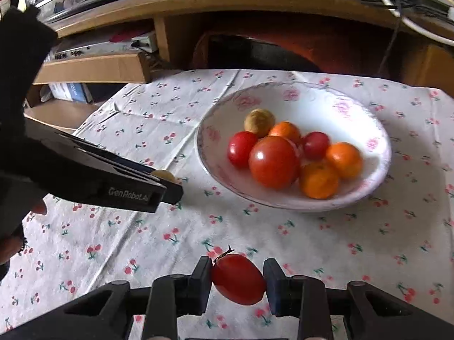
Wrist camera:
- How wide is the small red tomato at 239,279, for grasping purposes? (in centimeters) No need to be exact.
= 3
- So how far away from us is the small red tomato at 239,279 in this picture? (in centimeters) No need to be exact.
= 13
